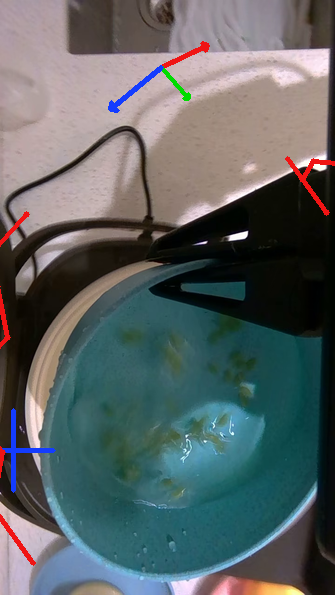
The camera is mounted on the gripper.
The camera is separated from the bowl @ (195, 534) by 13.3 cm.
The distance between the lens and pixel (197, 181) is 39.8 cm.
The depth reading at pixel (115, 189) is 40.6 cm.
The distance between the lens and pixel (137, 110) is 39.6 cm.
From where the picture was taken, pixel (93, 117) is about 39.9 cm away.
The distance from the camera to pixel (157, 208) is 40.4 cm.
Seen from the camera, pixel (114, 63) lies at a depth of 39.3 cm.
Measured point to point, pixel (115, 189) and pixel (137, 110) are 10.9 cm apart.
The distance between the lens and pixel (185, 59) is 38.7 cm.
